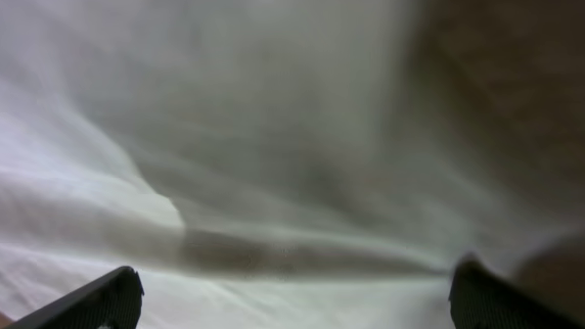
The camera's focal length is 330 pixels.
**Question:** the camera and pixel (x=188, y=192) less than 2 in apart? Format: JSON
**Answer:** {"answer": false}

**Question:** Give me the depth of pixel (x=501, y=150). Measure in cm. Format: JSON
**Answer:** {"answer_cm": 6.8}

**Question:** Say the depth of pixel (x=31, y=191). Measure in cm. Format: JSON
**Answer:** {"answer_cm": 16.3}

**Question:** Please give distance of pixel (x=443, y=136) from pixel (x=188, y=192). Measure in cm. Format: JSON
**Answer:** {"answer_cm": 8.6}

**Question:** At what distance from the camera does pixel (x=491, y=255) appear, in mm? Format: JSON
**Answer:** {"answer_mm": 90}

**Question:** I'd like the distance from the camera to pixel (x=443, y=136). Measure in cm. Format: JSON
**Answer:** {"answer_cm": 7.0}

